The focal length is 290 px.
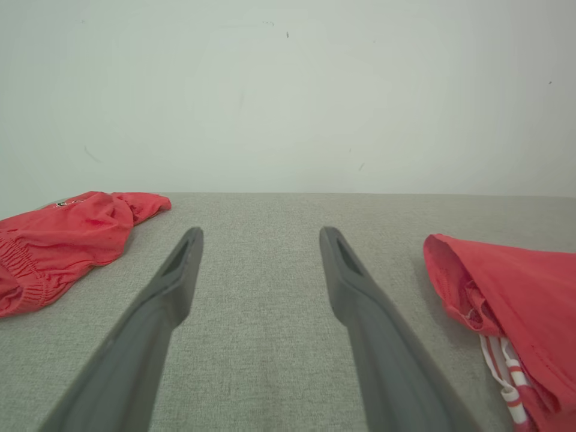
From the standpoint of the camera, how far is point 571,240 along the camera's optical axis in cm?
40.5

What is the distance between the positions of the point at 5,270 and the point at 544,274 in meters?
0.463

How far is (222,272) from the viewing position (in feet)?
0.918

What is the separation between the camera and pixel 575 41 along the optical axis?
2.038 feet

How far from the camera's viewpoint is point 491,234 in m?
0.392

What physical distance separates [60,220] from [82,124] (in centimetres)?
36.7

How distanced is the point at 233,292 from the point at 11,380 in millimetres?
173

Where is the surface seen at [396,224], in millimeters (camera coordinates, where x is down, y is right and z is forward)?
(11, 142, 397)

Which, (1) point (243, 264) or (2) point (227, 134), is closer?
(1) point (243, 264)

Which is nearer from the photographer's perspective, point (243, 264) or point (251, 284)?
point (251, 284)

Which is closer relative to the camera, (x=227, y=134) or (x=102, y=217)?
(x=102, y=217)

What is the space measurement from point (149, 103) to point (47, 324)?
46.1cm

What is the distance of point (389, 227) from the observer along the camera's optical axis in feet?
1.265

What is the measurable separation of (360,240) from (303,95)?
14.19 inches

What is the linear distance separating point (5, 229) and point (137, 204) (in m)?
0.139

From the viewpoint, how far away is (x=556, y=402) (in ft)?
0.600

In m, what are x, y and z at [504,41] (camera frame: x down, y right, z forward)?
(-0.342, 0.423, 0.602)

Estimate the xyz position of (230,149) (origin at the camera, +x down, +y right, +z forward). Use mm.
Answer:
(-140, -121, 607)

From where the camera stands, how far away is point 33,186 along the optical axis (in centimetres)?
57.2

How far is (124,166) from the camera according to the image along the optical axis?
0.586 m

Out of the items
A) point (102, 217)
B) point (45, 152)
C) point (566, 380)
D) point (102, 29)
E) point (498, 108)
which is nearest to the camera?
point (566, 380)

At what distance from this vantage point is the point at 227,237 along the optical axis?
1.106 ft

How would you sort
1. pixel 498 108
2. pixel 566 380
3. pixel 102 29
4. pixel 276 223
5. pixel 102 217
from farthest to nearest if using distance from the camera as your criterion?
pixel 498 108, pixel 102 29, pixel 276 223, pixel 102 217, pixel 566 380
